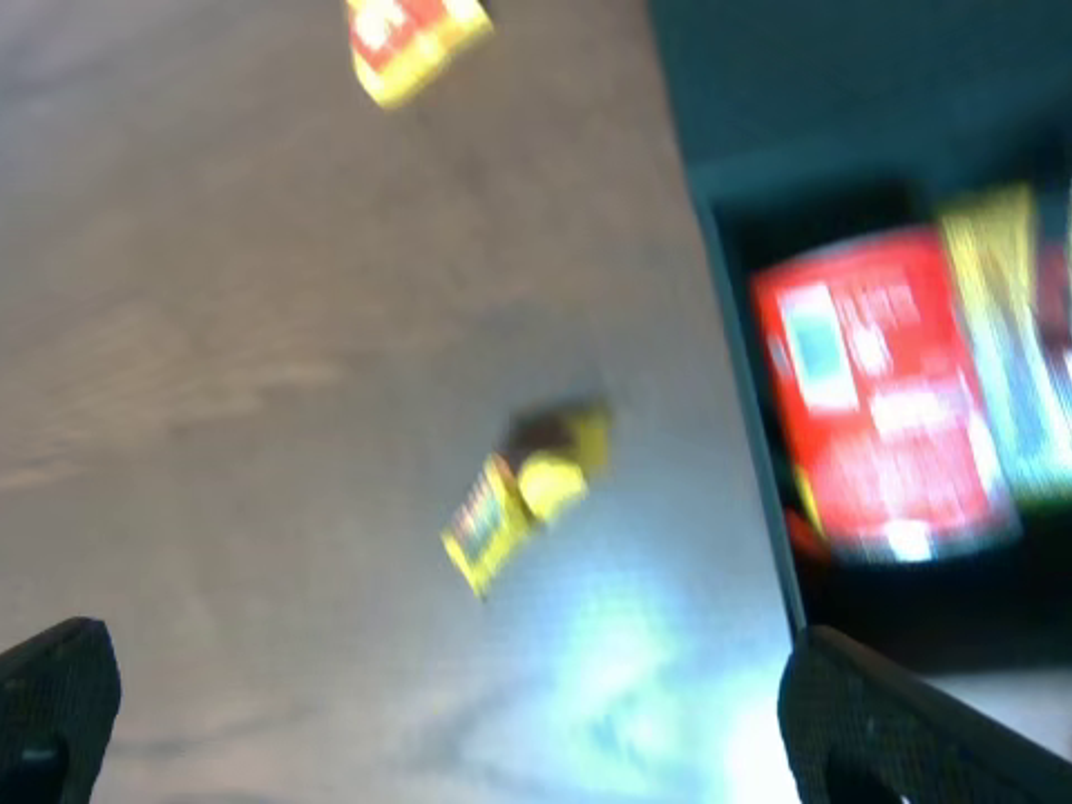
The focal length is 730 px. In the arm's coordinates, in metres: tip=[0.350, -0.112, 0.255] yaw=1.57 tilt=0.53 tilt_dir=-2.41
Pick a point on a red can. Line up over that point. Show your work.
Red can: pixel (872, 365)
Going straight down, the gripper lands at: (647, 440)
Error right in the picture ≈ 0.079 m
Error up in the picture ≈ 0.038 m
Picture right, in the arm's axes = (cos(yaw), sin(yaw)) = (cos(1.57), sin(1.57)) = (0.001, 1.000)
Picture up, in the arm's axes = (-sin(yaw), cos(yaw)) = (-1.000, 0.001)
Move = error right × picture right + error up × picture up = 0.079 × (0.001, 1.000) + 0.038 × (-1.000, 0.001) = (-0.038, 0.079) m
Target = tip + move = (0.350, -0.112) + (-0.038, 0.079) = (0.312, -0.033) m
Length of the move = √((-0.038)² + 0.079²) = 0.088 m
Lined up to begin with (within 0.02 m)? 0.088 ≥ 0.02, so no
